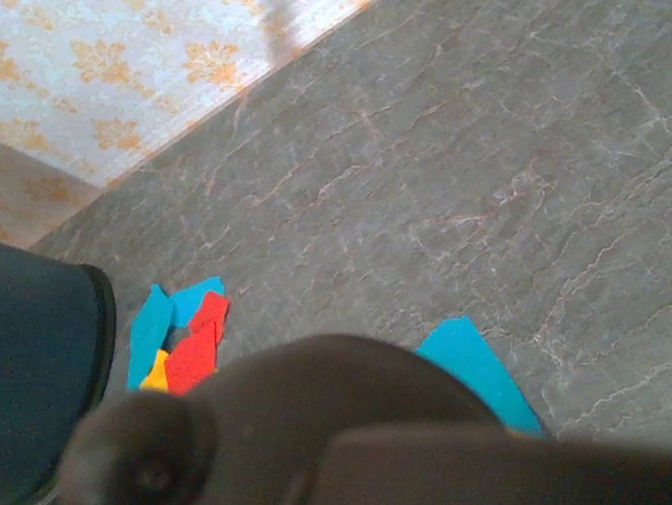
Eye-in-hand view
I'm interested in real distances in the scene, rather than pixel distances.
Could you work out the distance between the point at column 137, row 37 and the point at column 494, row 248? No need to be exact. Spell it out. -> Three hundred forty-six millimetres
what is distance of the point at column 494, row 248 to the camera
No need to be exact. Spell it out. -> Two hundred sixty millimetres
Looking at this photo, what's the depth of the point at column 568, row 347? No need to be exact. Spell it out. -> Two hundred twenty-two millimetres
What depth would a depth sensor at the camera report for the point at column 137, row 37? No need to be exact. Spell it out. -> Four hundred sixteen millimetres
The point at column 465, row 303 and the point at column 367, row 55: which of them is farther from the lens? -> The point at column 367, row 55
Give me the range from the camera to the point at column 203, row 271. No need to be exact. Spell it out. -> Four hundred seven millimetres
